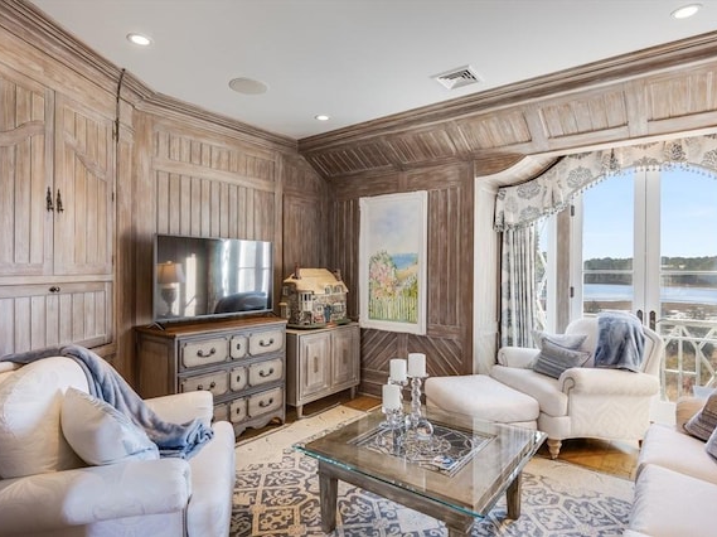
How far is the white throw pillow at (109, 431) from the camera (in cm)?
154.9
